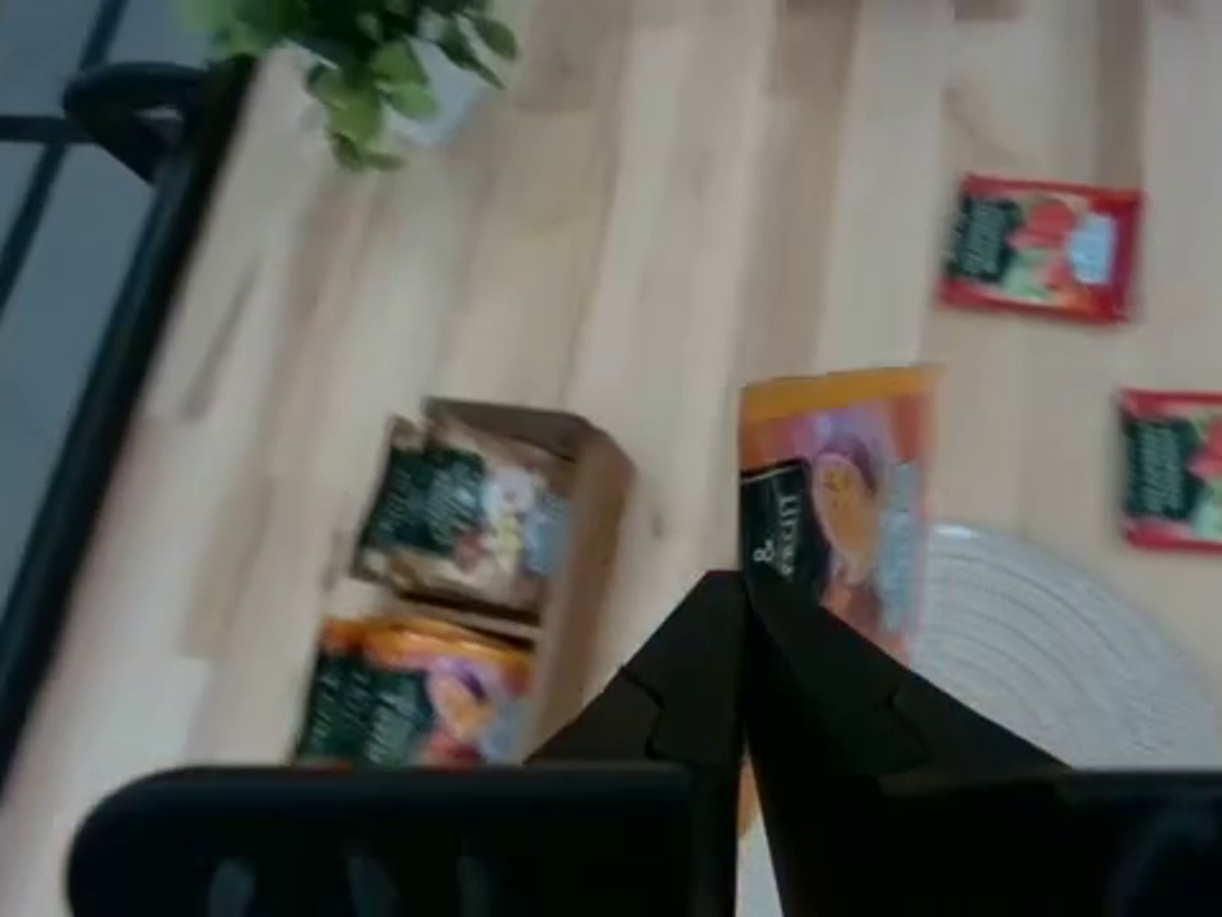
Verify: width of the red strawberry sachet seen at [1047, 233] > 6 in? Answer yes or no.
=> no
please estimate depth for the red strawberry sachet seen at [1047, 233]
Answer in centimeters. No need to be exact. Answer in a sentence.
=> The z-distance from the camera to the red strawberry sachet seen at [1047, 233] is 35 cm.
